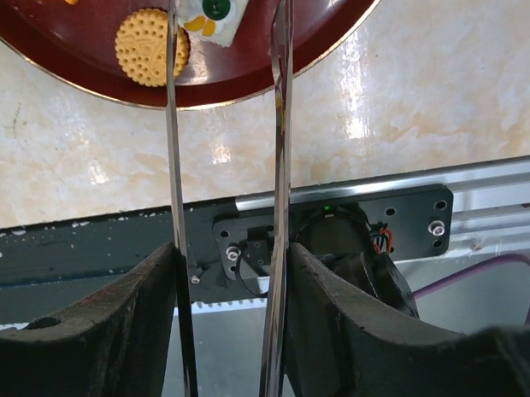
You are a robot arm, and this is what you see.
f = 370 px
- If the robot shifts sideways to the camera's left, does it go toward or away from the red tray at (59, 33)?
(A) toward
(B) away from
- (A)
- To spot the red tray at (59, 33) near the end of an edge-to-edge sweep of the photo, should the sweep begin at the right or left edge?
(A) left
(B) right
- (B)
